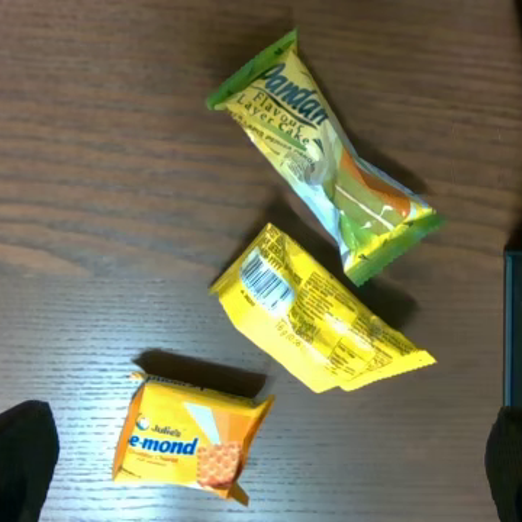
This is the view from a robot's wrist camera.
Operator: Is the x-value of the yellow snack packet near (x=292, y=309) larger than that of the green packet near (x=373, y=215) in the image?
A) no
B) yes
Robot: A
Operator: If a tool must reach the yellow snack packet near (x=292, y=309) from the side not facing the green packet near (x=373, y=215), is that left or right, from the camera's view?
A) right
B) left
Robot: B
